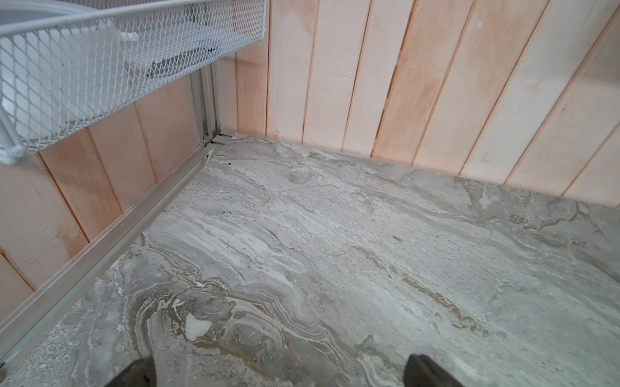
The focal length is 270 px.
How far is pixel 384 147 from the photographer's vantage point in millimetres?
439

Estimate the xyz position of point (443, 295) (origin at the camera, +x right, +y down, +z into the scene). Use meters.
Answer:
(0.115, 0.085, 0.242)

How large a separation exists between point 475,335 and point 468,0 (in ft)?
1.096

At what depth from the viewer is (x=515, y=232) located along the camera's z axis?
318 millimetres

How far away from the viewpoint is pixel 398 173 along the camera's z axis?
1.279ft

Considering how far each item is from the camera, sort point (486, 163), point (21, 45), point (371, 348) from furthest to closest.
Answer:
point (486, 163) > point (371, 348) > point (21, 45)

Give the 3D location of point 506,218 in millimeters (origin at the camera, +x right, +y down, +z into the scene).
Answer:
(226, 29, 337)

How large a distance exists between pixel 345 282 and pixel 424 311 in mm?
66

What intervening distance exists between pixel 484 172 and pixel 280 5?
14.42 inches

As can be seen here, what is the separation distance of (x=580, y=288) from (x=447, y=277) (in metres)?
0.120

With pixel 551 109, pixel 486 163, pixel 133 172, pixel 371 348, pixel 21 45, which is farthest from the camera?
pixel 486 163

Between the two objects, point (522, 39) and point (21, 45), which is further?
point (522, 39)

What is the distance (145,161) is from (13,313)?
201 mm

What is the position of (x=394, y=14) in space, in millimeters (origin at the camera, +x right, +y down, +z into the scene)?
(100, -204, 357)

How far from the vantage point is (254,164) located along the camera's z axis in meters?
0.370

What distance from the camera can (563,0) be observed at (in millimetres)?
328

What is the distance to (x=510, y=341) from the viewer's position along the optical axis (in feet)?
0.707

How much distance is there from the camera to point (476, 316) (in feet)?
0.753

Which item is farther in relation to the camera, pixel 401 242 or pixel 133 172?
pixel 133 172

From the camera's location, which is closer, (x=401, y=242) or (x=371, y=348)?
(x=371, y=348)

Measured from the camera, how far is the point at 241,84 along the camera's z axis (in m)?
0.437

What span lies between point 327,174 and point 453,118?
19.1cm

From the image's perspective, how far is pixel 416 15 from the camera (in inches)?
13.93
